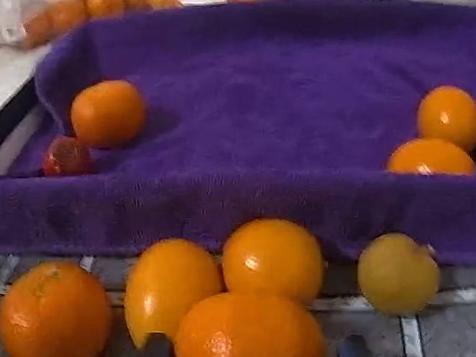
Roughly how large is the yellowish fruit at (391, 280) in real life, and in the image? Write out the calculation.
Actual size ≈ 2.5 cm
Edge pixels: (370, 302), (425, 247)
Size in the image = √((425 - 370)² + (302 - 247)²) = 78 px
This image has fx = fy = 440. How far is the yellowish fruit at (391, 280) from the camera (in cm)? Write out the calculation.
Distance from the camera = focal length × actual size / size in the image = 440 × 2.5 / 78 = 14.1 cm
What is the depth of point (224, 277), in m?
0.142
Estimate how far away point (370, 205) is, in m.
0.145
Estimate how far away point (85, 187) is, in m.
0.156
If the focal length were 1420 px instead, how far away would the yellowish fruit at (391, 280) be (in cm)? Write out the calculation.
Distance from the camera = focal length × actual size / size in the image = 1420 × 2.5 / 78 = 45.5 cm
